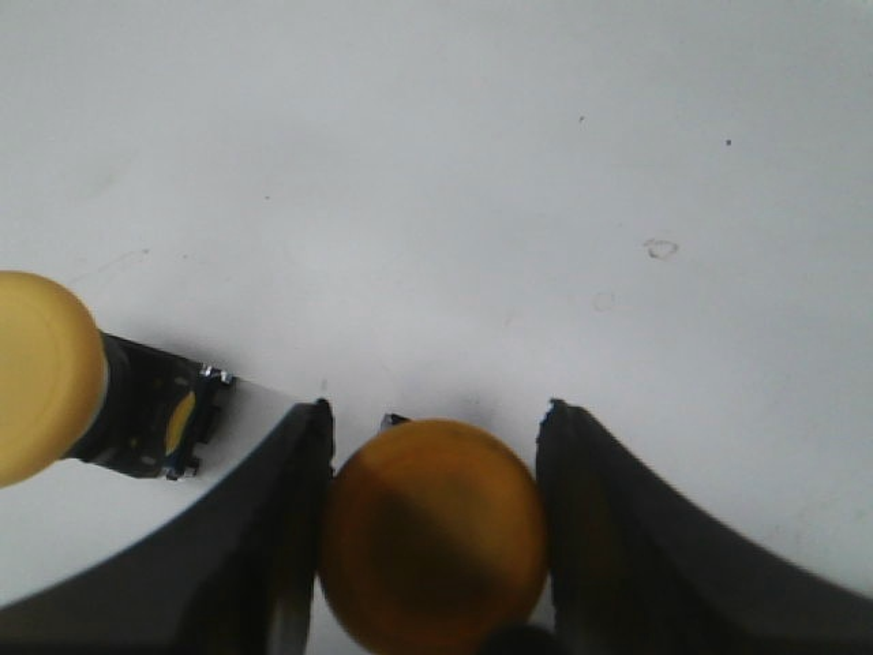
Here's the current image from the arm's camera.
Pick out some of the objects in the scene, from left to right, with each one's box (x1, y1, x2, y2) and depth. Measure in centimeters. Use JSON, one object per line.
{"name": "yellow round knob", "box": [0, 272, 106, 486], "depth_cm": 11.6}
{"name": "yellow round knob", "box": [319, 420, 547, 655], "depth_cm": 11.2}

